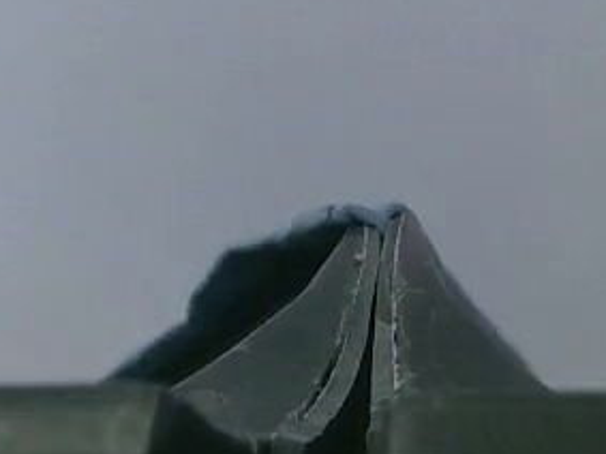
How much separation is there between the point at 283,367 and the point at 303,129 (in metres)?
0.40

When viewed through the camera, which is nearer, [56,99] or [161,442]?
[161,442]

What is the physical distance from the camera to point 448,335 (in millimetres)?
92

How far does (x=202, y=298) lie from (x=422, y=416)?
22.40 inches

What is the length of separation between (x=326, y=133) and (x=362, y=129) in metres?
0.02

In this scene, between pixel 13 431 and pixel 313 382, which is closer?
pixel 13 431

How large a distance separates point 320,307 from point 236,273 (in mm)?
469

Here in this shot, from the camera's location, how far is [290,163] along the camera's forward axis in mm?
495

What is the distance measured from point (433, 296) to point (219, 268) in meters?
0.47

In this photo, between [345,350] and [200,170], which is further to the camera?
[200,170]

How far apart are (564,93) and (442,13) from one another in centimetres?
7.1

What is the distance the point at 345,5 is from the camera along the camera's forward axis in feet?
1.35

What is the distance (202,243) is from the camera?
57.2cm

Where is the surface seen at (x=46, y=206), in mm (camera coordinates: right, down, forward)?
(-174, -16, 607)

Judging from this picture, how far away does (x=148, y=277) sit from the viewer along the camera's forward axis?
0.62 m

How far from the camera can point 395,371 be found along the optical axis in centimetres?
8.4

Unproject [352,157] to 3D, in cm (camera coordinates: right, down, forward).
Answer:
(2.8, -3.9, 47.3)

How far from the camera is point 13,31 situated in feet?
1.67

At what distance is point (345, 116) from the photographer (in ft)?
1.50

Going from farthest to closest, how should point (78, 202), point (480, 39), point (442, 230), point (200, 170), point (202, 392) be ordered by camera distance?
point (78, 202) → point (200, 170) → point (442, 230) → point (480, 39) → point (202, 392)

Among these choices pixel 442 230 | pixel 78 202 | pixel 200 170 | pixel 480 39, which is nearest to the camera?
pixel 480 39

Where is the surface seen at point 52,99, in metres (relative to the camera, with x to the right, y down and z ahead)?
(-0.152, -0.079, 0.534)

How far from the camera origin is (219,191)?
0.53 m
